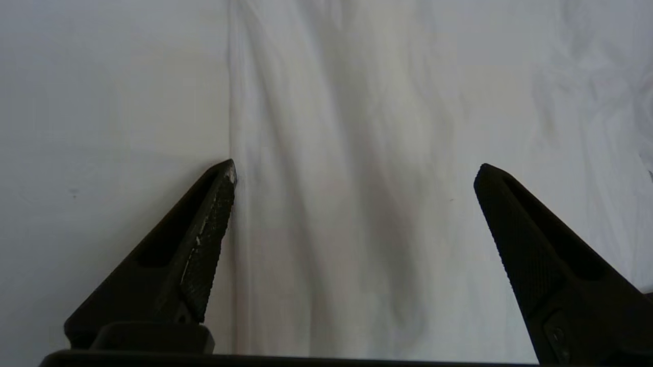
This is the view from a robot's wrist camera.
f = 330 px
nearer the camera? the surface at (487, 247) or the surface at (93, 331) the surface at (93, 331)
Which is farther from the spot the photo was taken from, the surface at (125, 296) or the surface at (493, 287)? the surface at (493, 287)
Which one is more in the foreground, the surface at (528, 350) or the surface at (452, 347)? the surface at (452, 347)
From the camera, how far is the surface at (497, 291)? 0.175 m
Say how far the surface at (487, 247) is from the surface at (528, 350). 0.063 m
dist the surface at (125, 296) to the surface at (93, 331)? 0.009 m
